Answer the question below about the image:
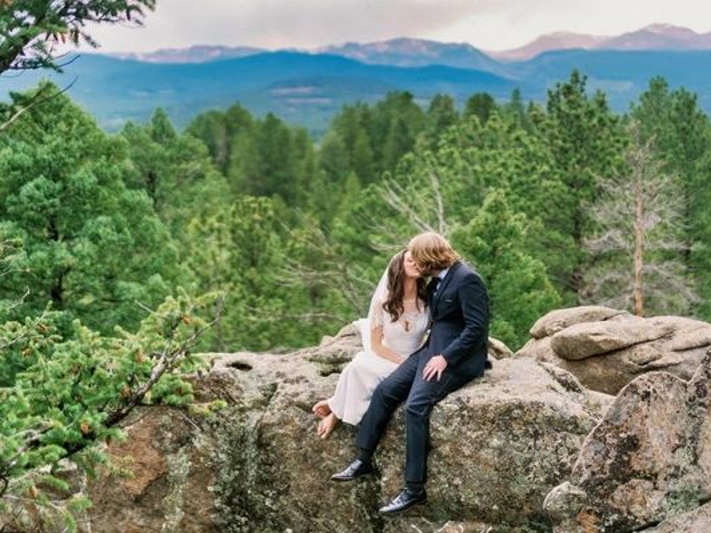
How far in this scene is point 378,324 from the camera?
892cm

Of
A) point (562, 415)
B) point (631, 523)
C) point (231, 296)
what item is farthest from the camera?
point (231, 296)

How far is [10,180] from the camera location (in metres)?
18.7

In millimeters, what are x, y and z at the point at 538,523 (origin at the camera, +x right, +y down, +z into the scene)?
(1840, 2586, 8189)

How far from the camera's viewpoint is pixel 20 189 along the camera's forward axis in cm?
1856

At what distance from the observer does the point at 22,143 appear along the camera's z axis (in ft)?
61.7

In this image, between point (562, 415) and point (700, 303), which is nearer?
point (562, 415)

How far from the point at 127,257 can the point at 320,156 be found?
46376 mm

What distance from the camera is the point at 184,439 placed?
379 inches

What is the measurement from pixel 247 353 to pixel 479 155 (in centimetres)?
2329

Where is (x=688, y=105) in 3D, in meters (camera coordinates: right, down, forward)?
(14.60, -7.04, 35.67)

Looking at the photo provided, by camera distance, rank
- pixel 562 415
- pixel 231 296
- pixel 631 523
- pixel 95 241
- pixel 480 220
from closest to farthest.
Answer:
pixel 631 523 < pixel 562 415 < pixel 95 241 < pixel 480 220 < pixel 231 296

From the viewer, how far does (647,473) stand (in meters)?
6.92

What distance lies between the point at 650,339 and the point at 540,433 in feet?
21.8

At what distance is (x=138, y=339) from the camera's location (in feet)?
21.2

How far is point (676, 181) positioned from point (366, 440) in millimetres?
27331

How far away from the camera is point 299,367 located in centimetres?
1006

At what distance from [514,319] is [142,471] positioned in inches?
631

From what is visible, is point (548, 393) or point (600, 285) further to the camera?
point (600, 285)

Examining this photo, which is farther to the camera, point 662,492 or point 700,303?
point 700,303

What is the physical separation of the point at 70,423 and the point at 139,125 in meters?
33.5

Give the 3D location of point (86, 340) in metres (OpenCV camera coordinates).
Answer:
(-2.20, 0.60, 6.60)

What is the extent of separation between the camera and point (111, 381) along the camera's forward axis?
20.7ft
